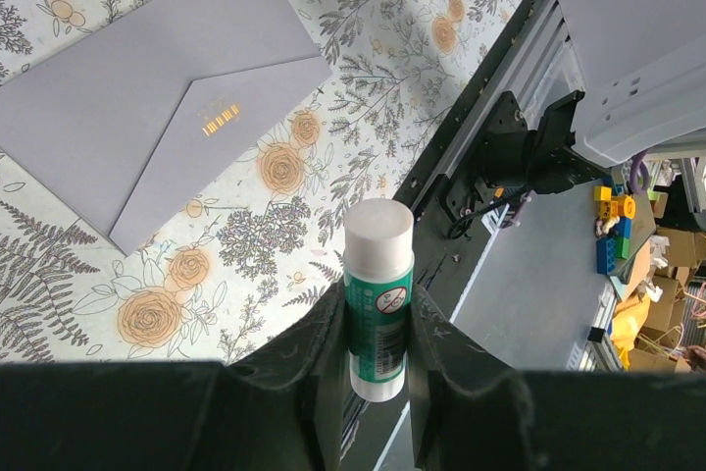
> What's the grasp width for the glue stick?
18 millimeters
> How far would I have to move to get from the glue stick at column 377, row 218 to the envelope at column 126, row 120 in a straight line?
237 millimeters
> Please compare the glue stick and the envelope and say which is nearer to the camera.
the glue stick
